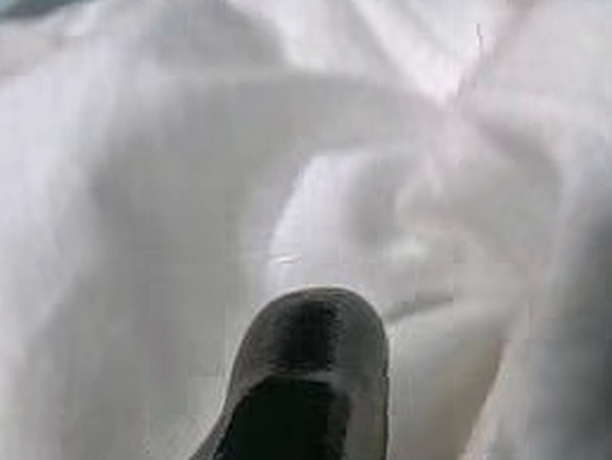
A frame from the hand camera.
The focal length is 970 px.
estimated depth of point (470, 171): 115 mm.
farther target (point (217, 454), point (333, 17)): Point (333, 17).
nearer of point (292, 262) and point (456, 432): Point (456, 432).
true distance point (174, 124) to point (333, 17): 49 mm.
